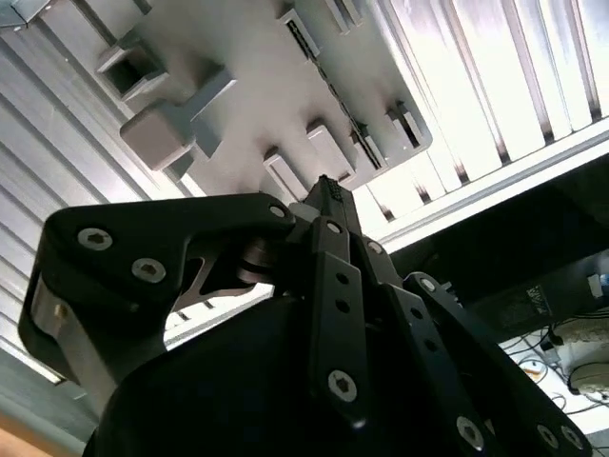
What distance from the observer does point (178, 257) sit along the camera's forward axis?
0.083 metres

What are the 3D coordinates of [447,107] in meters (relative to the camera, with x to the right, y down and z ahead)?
(0.124, -0.102, 0.324)

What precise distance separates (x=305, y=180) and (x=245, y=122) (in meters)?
0.076

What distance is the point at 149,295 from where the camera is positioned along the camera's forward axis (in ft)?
0.234

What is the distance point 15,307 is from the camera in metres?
0.462

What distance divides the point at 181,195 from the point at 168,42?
0.466 feet

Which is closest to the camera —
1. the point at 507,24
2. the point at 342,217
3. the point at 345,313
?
the point at 345,313

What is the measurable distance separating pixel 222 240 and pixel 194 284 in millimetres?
14

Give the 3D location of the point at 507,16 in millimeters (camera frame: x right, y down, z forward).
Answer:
(156, -160, 285)

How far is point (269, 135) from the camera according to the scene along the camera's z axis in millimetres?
335

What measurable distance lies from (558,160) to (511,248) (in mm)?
846

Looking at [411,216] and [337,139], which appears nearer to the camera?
[337,139]

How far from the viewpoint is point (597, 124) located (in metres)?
0.327

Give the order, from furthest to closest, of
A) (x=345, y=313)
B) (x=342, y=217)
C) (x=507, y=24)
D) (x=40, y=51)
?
(x=40, y=51)
(x=507, y=24)
(x=342, y=217)
(x=345, y=313)

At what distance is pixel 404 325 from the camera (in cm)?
9.0

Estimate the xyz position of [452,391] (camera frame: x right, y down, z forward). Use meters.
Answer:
(0.030, 0.033, 0.075)

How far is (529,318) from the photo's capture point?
3.458ft

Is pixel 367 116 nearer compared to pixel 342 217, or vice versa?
pixel 342 217

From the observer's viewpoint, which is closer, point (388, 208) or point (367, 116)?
point (367, 116)

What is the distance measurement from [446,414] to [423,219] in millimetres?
336

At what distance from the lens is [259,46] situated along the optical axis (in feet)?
0.975

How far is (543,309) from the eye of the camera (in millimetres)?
1034

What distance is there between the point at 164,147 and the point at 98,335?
0.144 metres
